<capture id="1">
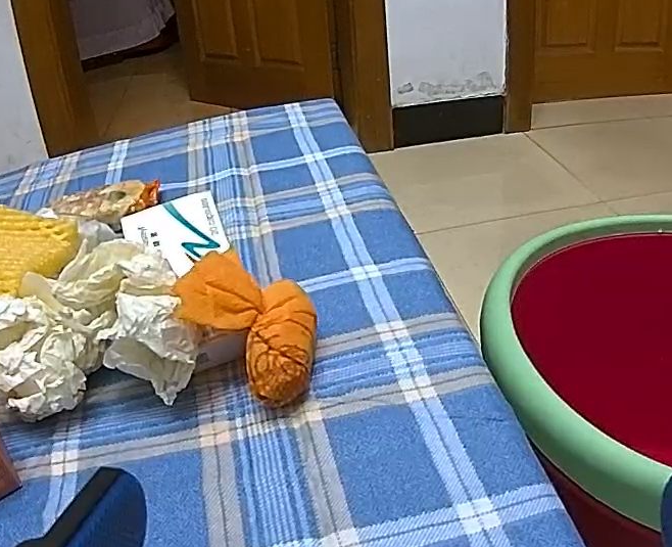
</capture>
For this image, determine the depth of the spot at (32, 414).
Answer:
0.24 m
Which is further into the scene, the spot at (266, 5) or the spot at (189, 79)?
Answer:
the spot at (189, 79)
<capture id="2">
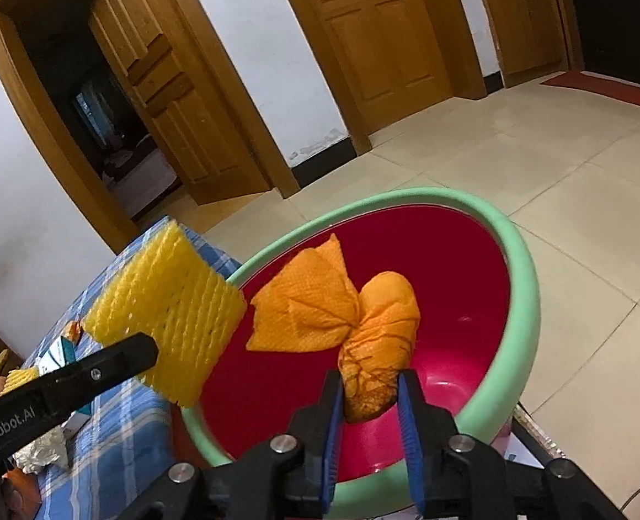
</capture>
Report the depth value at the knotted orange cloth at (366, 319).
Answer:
0.12 m
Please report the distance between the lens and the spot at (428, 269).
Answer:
0.29 m
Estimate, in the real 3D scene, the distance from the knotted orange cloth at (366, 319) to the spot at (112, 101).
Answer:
4.14 m
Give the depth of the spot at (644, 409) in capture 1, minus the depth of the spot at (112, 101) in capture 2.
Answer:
-2.53 m
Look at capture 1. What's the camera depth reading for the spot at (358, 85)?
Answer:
1.69 m
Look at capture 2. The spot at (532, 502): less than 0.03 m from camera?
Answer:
no
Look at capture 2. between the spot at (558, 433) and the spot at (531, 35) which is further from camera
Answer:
the spot at (531, 35)
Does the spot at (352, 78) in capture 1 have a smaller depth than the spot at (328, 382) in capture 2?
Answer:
no
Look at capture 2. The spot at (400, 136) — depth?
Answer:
1.74 m
